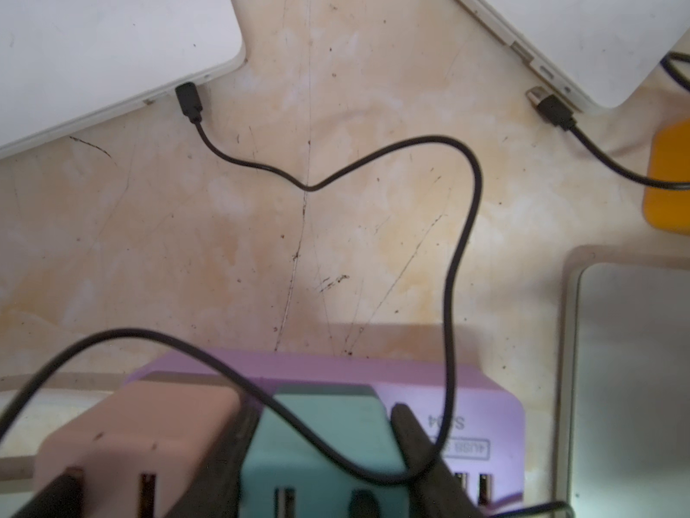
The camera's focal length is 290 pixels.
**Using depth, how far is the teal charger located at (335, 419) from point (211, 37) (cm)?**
15.7 cm

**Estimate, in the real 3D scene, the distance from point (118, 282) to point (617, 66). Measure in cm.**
25.5 cm

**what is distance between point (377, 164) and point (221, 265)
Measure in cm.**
9.1 cm

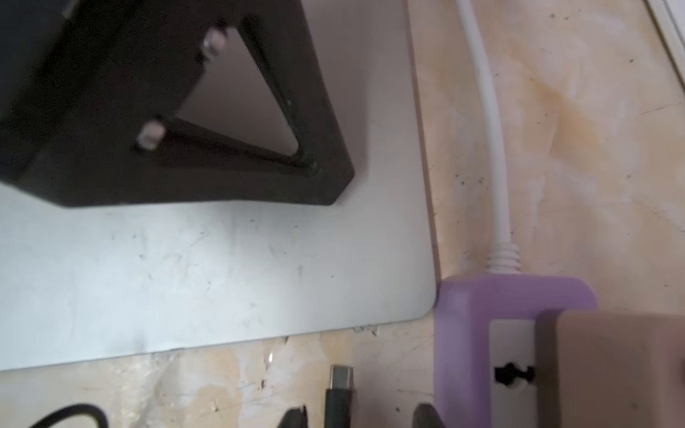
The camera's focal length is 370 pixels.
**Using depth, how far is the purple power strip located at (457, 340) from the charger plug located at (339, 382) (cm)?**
4.6 cm

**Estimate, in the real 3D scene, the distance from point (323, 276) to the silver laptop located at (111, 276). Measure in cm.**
7.3 cm

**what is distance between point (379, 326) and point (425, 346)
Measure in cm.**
2.0 cm

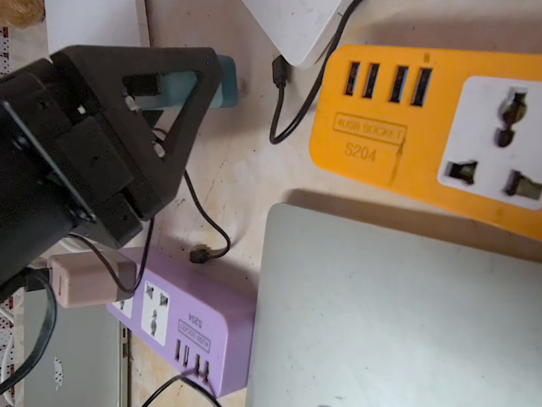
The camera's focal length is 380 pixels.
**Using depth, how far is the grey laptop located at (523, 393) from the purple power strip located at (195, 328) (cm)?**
17.3 cm

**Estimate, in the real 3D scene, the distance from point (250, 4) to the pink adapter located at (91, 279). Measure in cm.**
19.3 cm

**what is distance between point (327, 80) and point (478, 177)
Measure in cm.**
7.7 cm

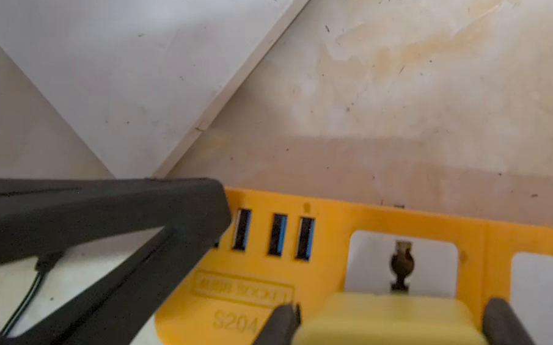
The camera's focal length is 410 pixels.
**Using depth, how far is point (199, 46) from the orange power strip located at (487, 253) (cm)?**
13.6 cm

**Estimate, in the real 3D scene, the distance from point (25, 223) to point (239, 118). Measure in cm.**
9.1 cm

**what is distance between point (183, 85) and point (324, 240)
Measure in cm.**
8.8 cm

